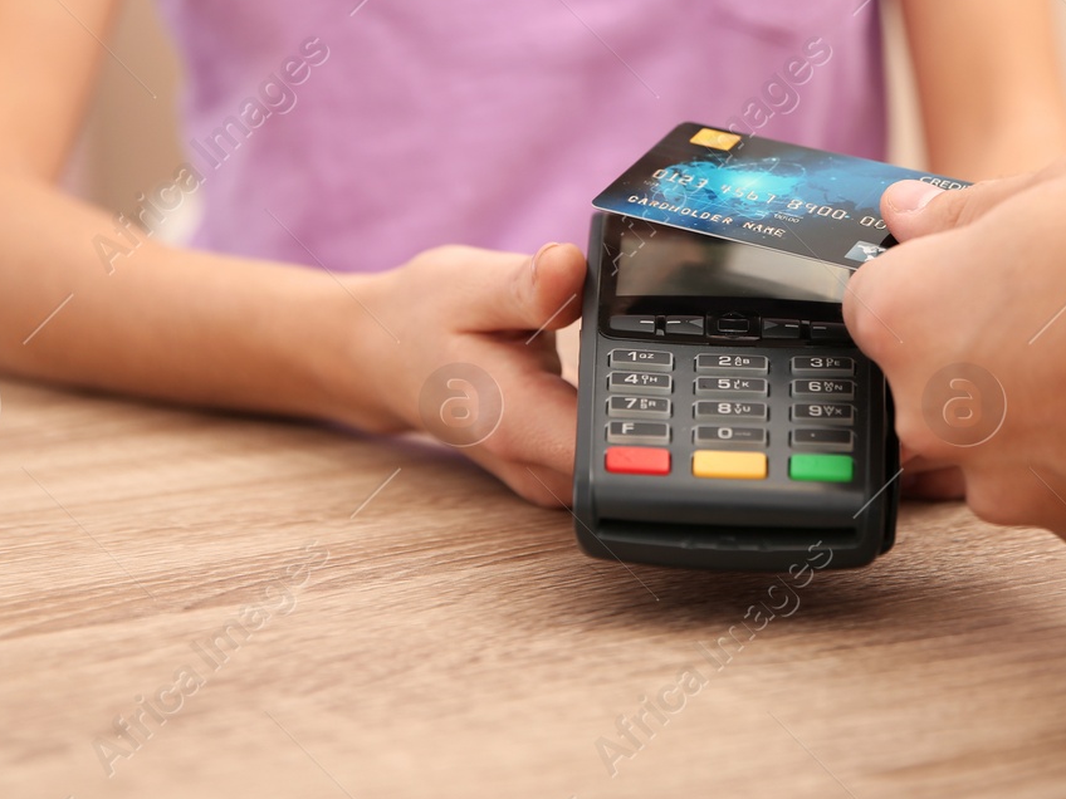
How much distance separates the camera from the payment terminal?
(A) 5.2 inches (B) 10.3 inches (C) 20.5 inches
(C)
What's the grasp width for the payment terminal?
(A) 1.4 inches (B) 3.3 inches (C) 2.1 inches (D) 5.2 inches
(B)
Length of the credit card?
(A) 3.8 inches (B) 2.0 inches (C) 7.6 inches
(A)
